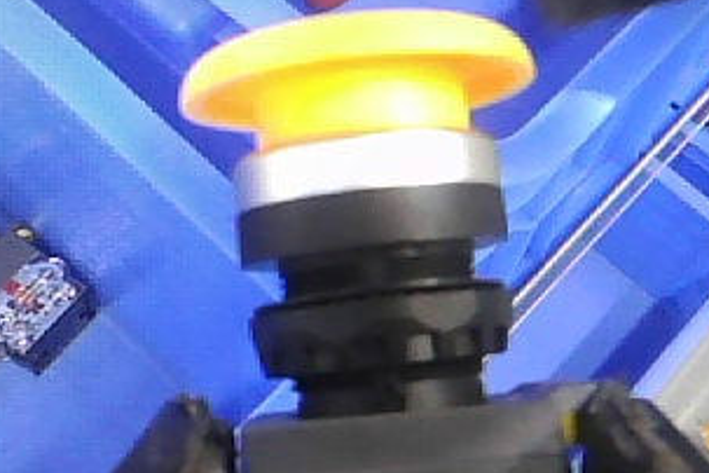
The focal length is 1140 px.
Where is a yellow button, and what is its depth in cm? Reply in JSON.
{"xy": [349, 71], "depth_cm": 11.2}
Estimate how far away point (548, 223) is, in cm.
43.4
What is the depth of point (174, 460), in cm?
10.6
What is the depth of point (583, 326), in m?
1.111
